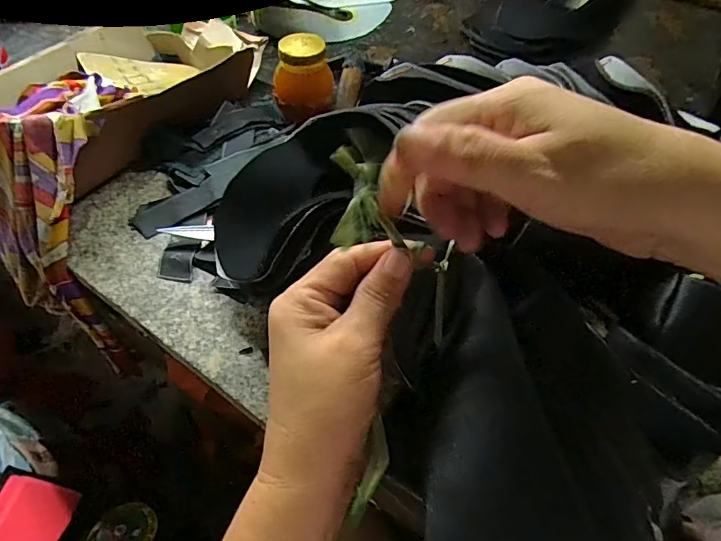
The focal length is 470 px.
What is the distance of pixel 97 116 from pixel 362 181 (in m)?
0.328

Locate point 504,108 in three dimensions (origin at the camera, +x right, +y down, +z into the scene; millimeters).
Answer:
(56, -63, 184)

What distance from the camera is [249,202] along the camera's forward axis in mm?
387

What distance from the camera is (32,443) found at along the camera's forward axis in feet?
1.596

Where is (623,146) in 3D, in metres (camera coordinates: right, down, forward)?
(0.090, -0.043, 0.166)

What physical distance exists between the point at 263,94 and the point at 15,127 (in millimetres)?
314

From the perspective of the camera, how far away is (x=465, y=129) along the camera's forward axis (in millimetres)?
176

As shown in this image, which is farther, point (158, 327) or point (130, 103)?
point (130, 103)

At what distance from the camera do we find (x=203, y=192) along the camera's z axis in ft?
1.497

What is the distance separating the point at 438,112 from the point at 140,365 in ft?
1.618

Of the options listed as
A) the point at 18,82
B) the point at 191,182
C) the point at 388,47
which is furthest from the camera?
the point at 388,47

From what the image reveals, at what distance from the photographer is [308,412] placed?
19.8cm

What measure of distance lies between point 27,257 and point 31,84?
222 millimetres

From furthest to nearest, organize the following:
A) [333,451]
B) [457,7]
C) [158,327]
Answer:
[457,7]
[158,327]
[333,451]

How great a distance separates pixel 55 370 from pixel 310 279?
1212 mm

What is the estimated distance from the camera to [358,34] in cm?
77.1

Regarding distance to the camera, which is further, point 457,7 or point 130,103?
point 457,7

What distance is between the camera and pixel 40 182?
0.393m

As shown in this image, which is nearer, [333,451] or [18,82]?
[333,451]

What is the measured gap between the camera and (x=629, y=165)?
6.46 inches

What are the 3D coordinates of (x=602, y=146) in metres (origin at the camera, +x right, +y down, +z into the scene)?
(0.083, -0.043, 0.165)

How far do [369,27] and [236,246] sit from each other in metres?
0.574

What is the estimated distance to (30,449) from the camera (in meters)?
0.471
